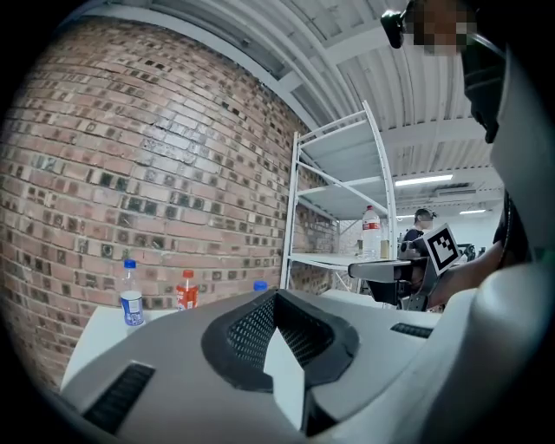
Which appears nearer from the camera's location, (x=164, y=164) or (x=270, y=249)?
(x=164, y=164)

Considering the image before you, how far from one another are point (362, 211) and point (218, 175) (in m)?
1.187

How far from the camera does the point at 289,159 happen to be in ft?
3.245

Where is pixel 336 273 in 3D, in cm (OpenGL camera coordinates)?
(72.5, -65.5, -145.4)

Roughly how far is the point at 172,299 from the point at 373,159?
5.345 ft

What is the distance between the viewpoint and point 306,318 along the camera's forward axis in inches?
2.70

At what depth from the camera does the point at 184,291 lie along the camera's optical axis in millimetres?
297

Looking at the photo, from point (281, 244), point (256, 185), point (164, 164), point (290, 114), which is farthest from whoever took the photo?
point (290, 114)

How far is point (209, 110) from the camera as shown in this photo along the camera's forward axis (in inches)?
21.05

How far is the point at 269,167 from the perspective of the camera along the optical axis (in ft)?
2.718

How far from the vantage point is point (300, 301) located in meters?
0.086

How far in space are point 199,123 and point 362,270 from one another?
0.836 metres

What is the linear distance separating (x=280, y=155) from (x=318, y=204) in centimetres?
50.1

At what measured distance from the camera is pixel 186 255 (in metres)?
0.466

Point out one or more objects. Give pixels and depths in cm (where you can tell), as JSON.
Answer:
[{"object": "clear bottle", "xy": [130, 297]}, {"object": "orange bottle", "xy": [187, 291], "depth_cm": 30.3}]

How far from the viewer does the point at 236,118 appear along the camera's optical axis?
2.151 ft

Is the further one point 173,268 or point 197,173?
point 197,173

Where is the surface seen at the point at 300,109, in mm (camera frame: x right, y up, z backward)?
(261, 1252, -1214)
